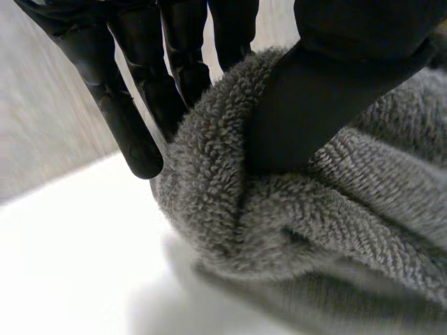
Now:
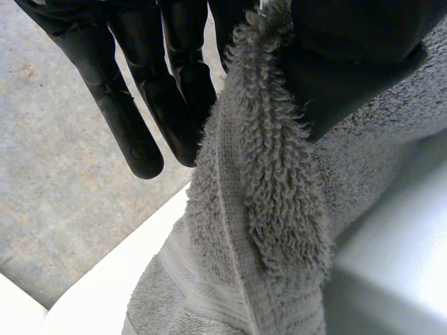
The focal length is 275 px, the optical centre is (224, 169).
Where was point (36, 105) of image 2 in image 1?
out of view
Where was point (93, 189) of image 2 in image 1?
out of view
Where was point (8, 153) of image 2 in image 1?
out of view
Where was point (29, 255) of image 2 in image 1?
out of view
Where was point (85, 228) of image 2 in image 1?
out of view
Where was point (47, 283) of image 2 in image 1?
out of view
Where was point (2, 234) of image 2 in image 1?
out of view
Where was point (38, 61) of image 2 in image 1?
out of view
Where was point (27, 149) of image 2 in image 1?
out of view
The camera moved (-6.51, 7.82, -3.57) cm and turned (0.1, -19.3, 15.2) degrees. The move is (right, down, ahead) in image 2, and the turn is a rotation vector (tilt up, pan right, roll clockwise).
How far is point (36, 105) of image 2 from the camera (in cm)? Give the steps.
Same point in image 1: out of view, so can't triangulate
Depth ≈ 58.1 cm
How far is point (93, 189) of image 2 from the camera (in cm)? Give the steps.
Same point in image 1: out of view, so can't triangulate
Depth ≈ 63.0 cm
